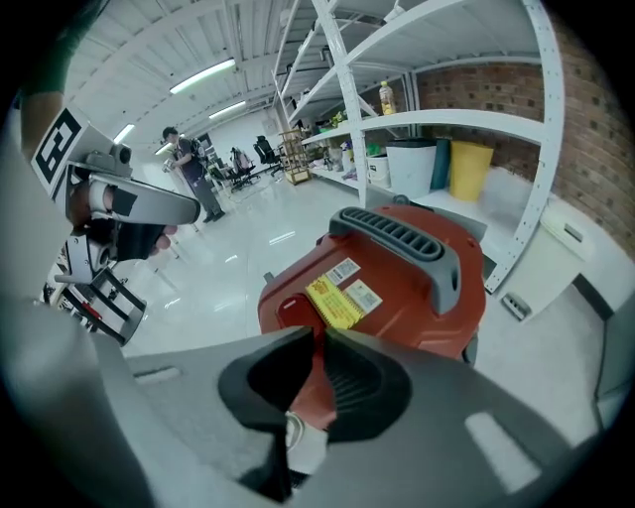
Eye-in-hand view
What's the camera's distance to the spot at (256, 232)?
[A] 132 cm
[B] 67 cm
A
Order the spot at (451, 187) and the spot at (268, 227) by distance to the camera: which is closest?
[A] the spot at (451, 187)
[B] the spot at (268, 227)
A
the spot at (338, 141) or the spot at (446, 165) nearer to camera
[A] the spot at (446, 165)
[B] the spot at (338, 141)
A
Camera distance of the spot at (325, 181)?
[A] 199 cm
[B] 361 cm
A
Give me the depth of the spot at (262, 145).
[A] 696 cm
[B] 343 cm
B
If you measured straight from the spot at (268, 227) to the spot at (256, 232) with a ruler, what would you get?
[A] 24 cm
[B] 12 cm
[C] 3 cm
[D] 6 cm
B
